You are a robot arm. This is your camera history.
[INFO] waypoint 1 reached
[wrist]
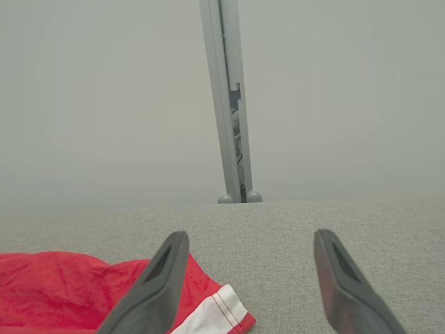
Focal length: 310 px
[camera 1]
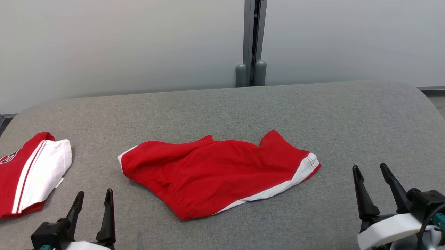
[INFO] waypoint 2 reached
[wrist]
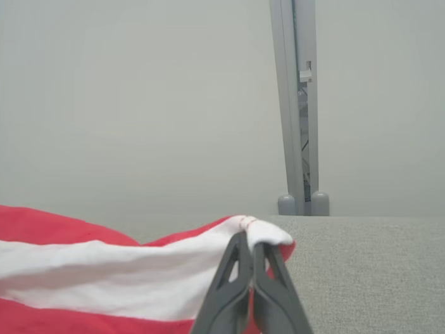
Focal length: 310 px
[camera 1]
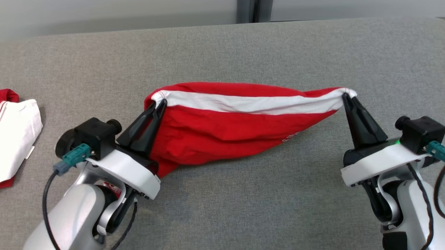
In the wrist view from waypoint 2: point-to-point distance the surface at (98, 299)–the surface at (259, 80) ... 54.4 cm
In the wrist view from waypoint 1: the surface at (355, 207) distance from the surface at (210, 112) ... 41.4 cm
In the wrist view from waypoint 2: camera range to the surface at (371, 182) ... 62.7 cm
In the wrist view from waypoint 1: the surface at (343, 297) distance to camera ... 7.3 cm
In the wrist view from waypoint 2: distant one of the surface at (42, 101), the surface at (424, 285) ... The surface at (42, 101)
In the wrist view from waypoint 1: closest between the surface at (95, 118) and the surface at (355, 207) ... The surface at (355, 207)
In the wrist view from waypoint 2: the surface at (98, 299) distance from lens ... 11.8 cm
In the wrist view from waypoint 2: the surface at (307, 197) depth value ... 69.3 cm
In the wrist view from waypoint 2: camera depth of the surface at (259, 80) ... 60.6 cm
